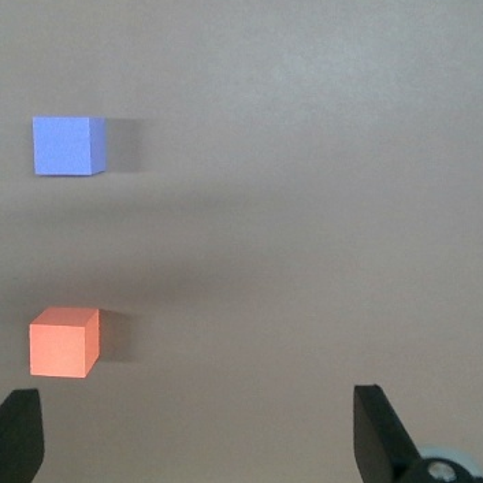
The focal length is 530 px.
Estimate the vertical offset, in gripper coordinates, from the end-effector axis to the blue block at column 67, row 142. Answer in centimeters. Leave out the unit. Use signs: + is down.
-7.7
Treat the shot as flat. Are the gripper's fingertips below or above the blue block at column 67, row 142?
below
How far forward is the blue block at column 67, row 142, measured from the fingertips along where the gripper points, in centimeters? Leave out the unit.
39.7
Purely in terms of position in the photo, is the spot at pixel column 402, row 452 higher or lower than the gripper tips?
lower
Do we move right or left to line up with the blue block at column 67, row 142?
left
